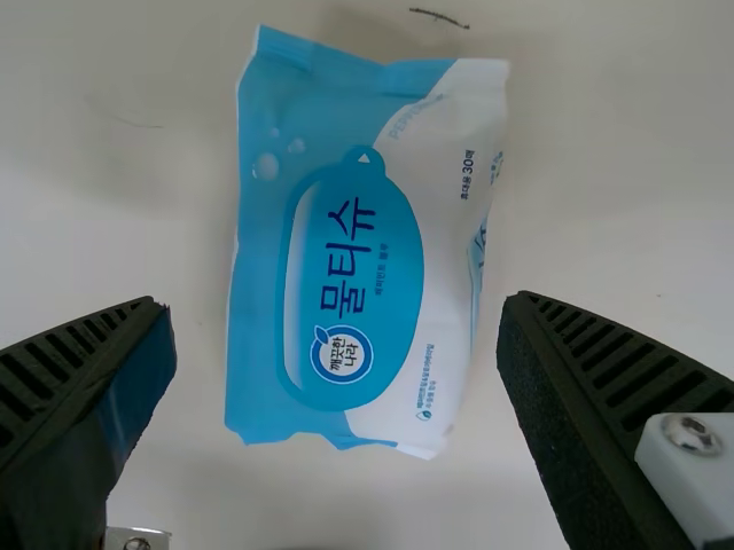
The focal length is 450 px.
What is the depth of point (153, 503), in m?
0.208
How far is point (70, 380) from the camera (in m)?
0.081
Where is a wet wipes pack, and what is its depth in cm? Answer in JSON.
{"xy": [371, 160], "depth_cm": 11.9}
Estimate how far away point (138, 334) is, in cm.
9.8
